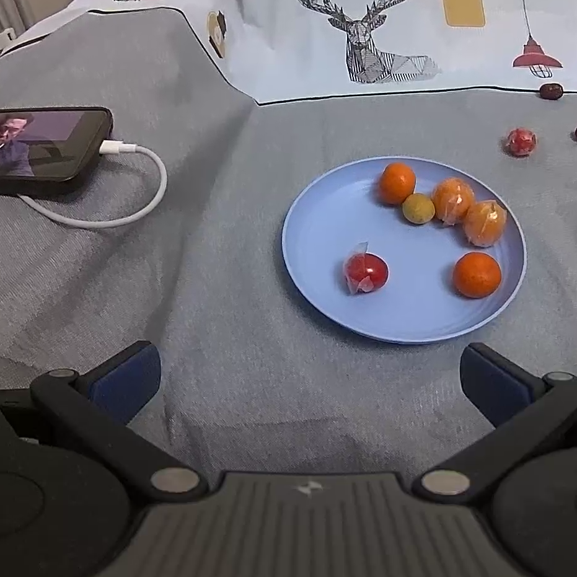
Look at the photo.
Which side edge of the frame is the small yellow-green fruit at pixel column 416, row 209 closest to: right or left? Answer: Right
Would a gripper starting at the right edge of the image have more or less risk of hitting the bare orange at pixel column 396, row 182 than one at the left edge? Answer: More
Suppose you stand behind the camera facing the same way. Which shoulder, left or right, is the bare orange at pixel column 396, row 182 closer to? Answer: Right
